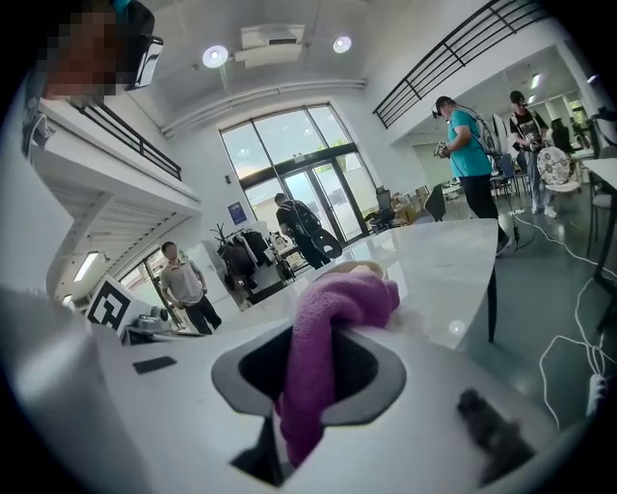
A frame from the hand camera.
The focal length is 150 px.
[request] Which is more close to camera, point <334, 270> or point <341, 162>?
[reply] Point <334, 270>.
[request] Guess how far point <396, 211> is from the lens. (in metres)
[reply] 3.24 m.
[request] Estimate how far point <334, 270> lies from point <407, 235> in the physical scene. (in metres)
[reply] 0.50 m.
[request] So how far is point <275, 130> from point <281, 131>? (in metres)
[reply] 0.17 m.
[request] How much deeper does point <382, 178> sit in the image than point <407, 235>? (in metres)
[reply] 3.14 m.
